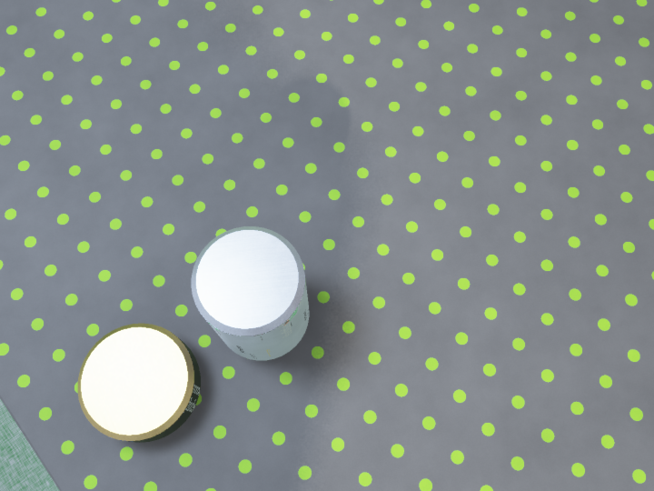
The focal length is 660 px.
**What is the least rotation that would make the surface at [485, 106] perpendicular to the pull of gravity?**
0°

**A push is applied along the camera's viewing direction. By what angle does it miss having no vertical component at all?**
72°

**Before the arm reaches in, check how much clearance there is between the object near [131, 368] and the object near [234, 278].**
0.025 m

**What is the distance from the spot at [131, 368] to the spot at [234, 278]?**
0.122 m

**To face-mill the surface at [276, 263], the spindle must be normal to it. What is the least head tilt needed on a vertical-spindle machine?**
0°

